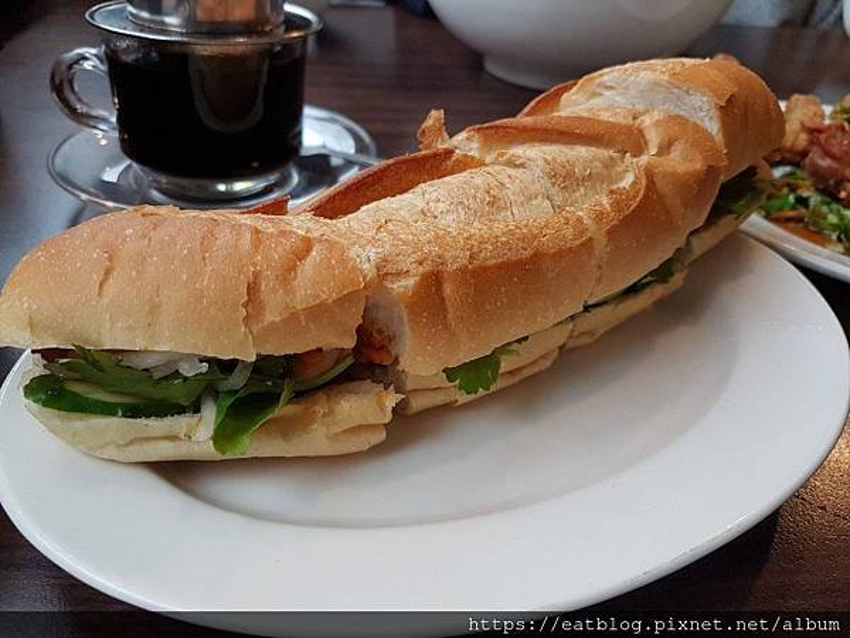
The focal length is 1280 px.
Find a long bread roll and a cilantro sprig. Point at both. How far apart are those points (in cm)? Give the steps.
Long bread roll: pixel (548, 204), depth ≈ 41.5 cm
Cilantro sprig: pixel (480, 370), depth ≈ 39.9 cm
Difference in the image plane ≈ 5.8 cm
Depth difference = 41.5 − 39.9 = 1.6 cm
Straight-line distance = √(difference in the image plane² + depth difference²) = √(5.8² + 1.6²) = 6.0 cm
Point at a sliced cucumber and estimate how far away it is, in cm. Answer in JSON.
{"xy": [92, 399], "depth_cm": 36.5}
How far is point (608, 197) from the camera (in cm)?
42.7
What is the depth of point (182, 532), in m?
0.342
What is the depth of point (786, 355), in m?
0.416
